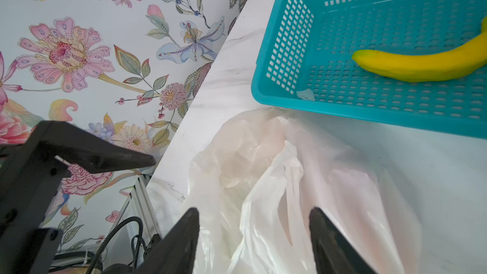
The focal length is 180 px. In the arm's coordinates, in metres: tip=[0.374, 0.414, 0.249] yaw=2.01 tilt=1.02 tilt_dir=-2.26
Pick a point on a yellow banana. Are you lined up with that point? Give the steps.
Yellow banana: pixel (428, 64)
Going straight down, the gripper lands at: (337, 205)
Error right in the picture ≈ 0.143 m
Error up in the picture ≈ 0.152 m
Picture right, in the arm's axes = (cos(yaw), sin(yaw)) = (cos(2.01), sin(2.01)) = (-0.425, 0.905)
Picture up, in the arm's axes = (-sin(yaw), cos(yaw)) = (-0.905, -0.425)
Move = error right · picture right + error up · picture up = 0.143 · (-0.425, 0.905) + 0.152 · (-0.905, -0.425) = (-0.198, 0.065) m
Goal = tip + move = (0.374, 0.414) + (-0.198, 0.065) = (0.176, 0.479) m
Length of the move = √((-0.198)² + 0.065²) = 0.208 m
Lined up (within 0.02 m)? 0.208 ≥ 0.02, so no
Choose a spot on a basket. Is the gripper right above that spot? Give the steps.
Basket: pixel (279, 45)
Going straight down, the gripper lands at: (337, 205)
Error right in the picture ≈ -0.036 m
Error up in the picture ≈ 0.243 m
Picture right, in the arm's axes = (cos(yaw), sin(yaw)) = (cos(2.01), sin(2.01)) = (-0.425, 0.905)
Picture up, in the arm's axes = (-sin(yaw), cos(yaw)) = (-0.905, -0.425)
Move = error right · picture right + error up · picture up = -0.036 · (-0.425, 0.905) + 0.243 · (-0.905, -0.425) = (-0.205, -0.136) m
Goal = tip + move = (0.374, 0.414) + (-0.205, -0.136) = (0.169, 0.278) m
Length of the move = √((-0.205)² + (-0.136)²) = 0.246 m
Lined up (within 0.02 m)? 0.246 ≥ 0.02, so no
